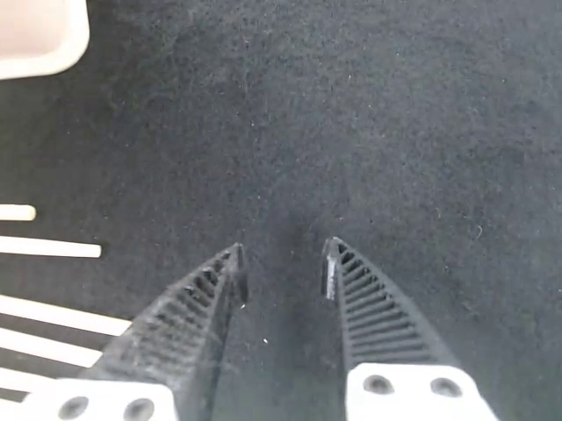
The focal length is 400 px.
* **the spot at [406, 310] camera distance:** 3.9 in
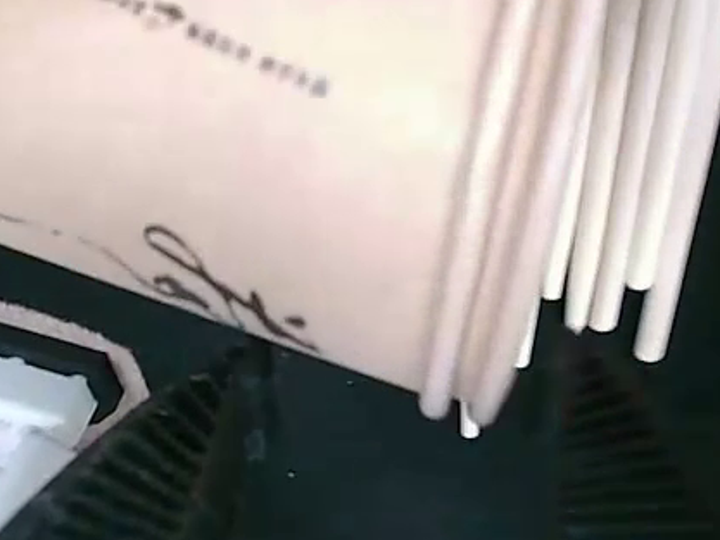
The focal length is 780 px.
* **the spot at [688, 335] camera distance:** 6.9 in
